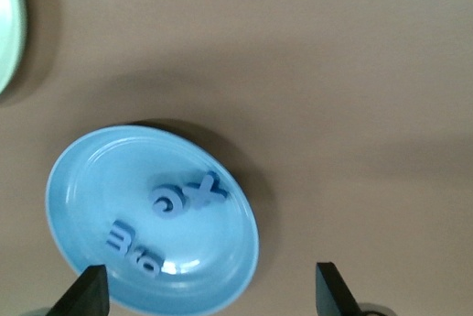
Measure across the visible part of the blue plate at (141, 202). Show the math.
True size ≈ 18.9 cm
Opposite edges: (63, 152), (243, 290)
Size in the image = √((243 - 63)² + (290 - 152)²) = 227 px
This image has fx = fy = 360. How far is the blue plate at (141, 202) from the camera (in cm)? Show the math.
Depth = focal length · true size / size in the image = 360 · 18.9 / 227 = 30.0 cm
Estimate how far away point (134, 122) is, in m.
0.288
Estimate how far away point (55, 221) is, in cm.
31.7
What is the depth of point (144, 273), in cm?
33.6
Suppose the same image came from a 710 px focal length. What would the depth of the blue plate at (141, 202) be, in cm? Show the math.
Depth = focal length · true size / size in the image = 710 · 18.9 / 227 = 59.1 cm
